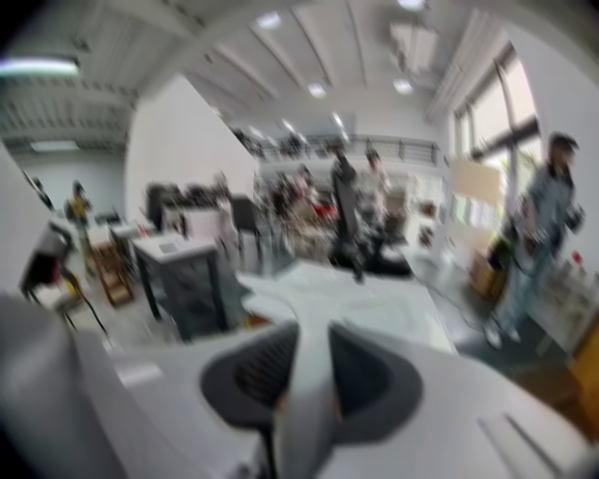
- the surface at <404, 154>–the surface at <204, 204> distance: 575 centimeters
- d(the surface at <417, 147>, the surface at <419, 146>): 9 centimeters
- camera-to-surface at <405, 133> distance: 410 centimeters
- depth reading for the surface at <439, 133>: 350 centimeters
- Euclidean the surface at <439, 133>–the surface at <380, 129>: 203 centimeters
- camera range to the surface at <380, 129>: 450 centimeters
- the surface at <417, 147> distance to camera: 398 centimeters
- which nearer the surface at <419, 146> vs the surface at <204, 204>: the surface at <204, 204>
